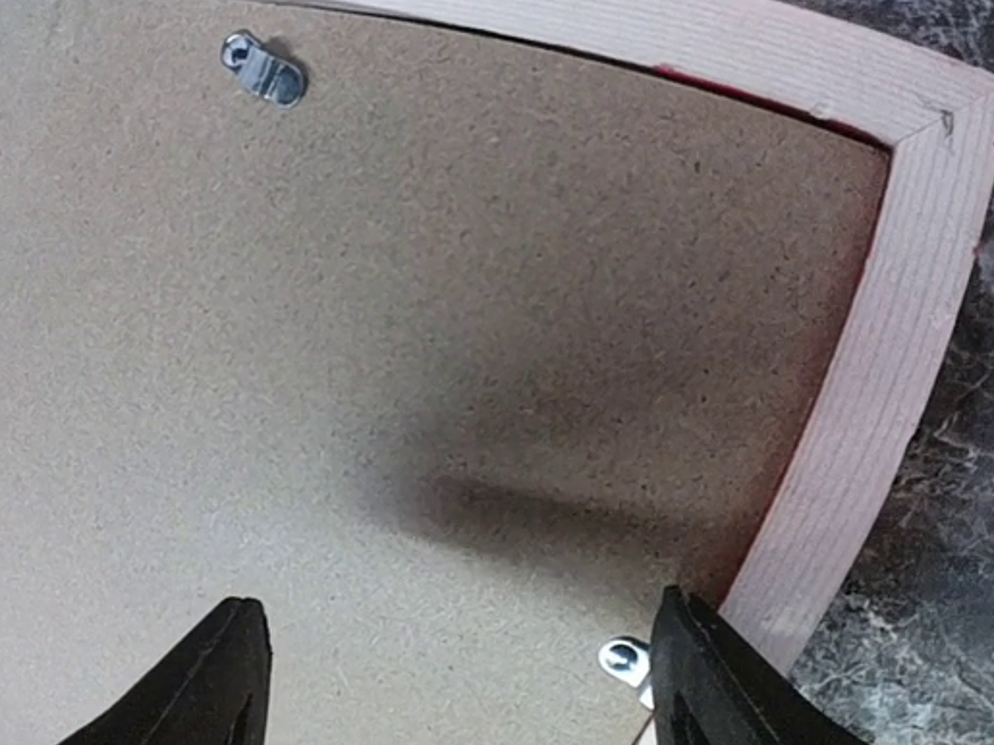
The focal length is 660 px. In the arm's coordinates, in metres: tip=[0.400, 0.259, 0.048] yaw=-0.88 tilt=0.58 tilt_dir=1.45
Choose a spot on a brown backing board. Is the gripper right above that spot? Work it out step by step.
Brown backing board: at (425, 356)
Spot straight below the gripper: (512, 574)
Error right in the picture ≈ -0.017 m
Error up in the picture ≈ 0.040 m
Picture right, in the arm's axes = (cos(yaw), sin(yaw)) = (cos(-0.88), sin(-0.88)) = (0.637, -0.771)
Picture up, in the arm's axes = (-sin(yaw), cos(yaw)) = (0.771, 0.637)
Move = error right · picture right + error up · picture up = -0.017 · (0.637, -0.771) + 0.040 · (0.771, 0.637) = (0.020, 0.039) m
Goal = tip + move = (0.400, 0.259) + (0.020, 0.039) = (0.420, 0.298) m
Distance to move = √(0.020² + 0.039²) = 0.044 m
Lined up (within 0.02 m)? 0.044 ≥ 0.02, so no
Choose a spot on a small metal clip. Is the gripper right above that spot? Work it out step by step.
Small metal clip: at (275, 80)
Spot straight below the gripper: (512, 574)
Error right in the picture ≈ -0.049 m
Error up in the picture ≈ 0.095 m
Picture right, in the arm's axes = (cos(yaw), sin(yaw)) = (cos(-0.88), sin(-0.88)) = (0.637, -0.771)
Picture up, in the arm's axes = (-sin(yaw), cos(yaw)) = (0.771, 0.637)
Move = error right · picture right + error up · picture up = -0.049 · (0.637, -0.771) + 0.095 · (0.771, 0.637) = (0.042, 0.098) m
Goal = tip + move = (0.400, 0.259) + (0.042, 0.098) = (0.442, 0.357) m
Distance to move = √(0.042² + 0.098²) = 0.107 m
Lined up (within 0.02 m)? 0.107 ≥ 0.02, so no
